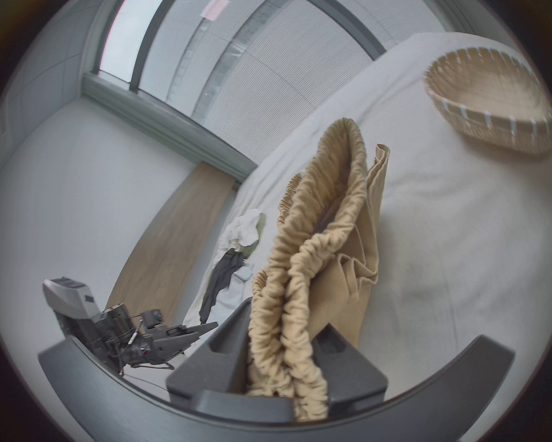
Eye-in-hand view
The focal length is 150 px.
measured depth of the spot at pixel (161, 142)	1.141 metres
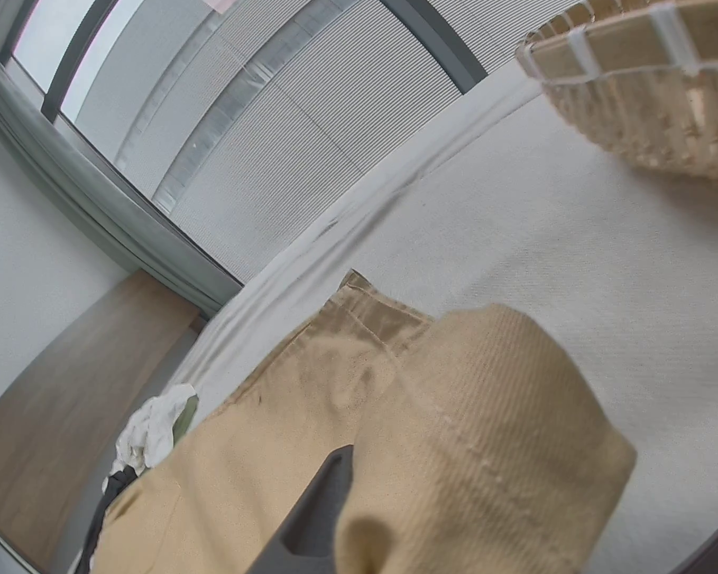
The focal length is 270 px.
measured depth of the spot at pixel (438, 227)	0.214 metres
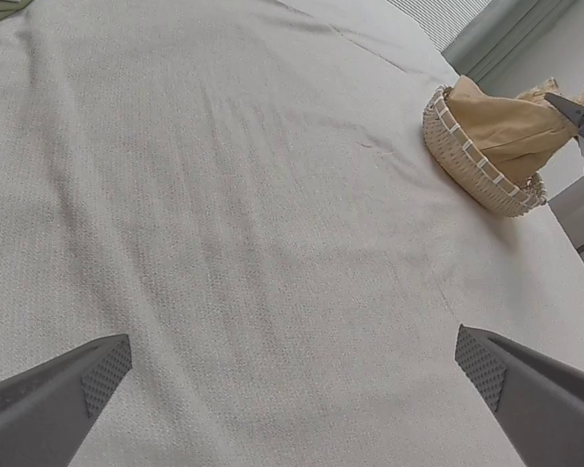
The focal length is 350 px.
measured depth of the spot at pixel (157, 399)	0.173 metres
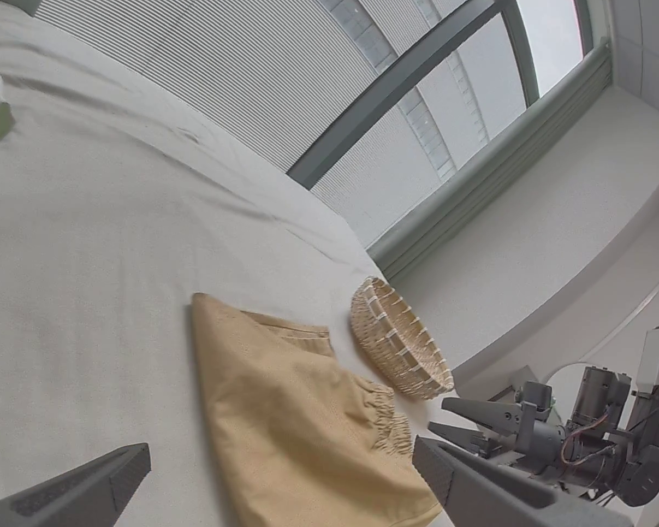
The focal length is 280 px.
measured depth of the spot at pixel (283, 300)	0.391 metres
